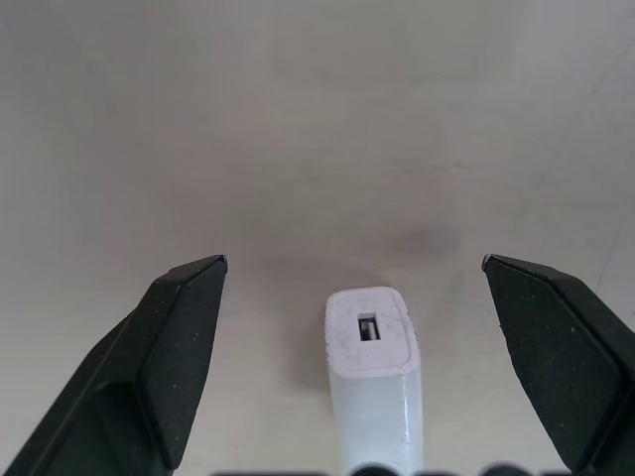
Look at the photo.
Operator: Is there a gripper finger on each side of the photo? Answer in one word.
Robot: Yes
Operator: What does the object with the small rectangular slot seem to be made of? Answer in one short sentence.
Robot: It seems to be made of plastic.
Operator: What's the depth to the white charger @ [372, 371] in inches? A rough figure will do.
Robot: 4
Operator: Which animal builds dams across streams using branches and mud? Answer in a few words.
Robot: The beaver
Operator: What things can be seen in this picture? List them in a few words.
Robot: Two dark gripper fingers, a white block-like object, a pale surface
